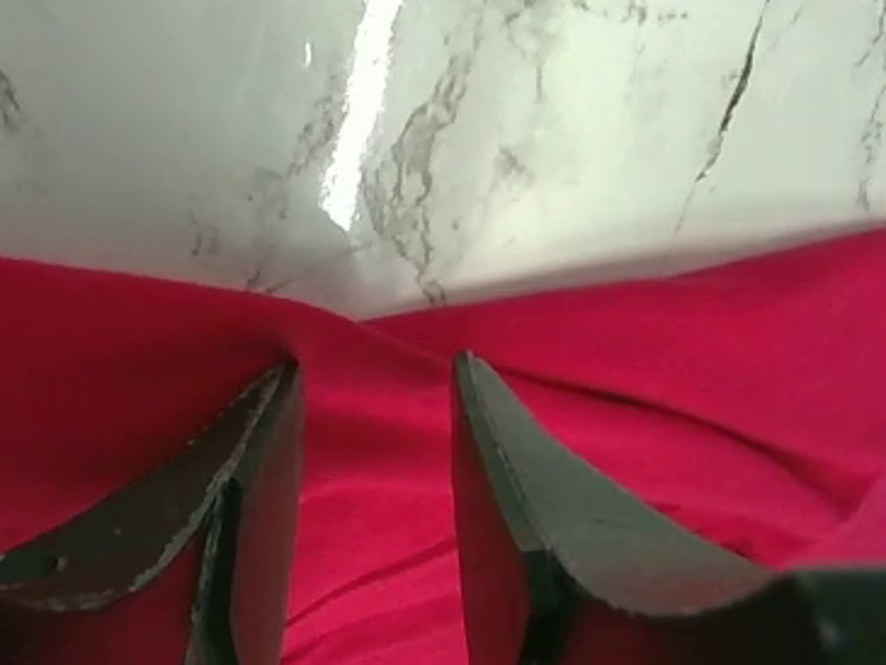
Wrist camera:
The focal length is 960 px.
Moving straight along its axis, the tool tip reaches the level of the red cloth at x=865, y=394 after 57 millimeters.
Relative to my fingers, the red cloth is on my right.
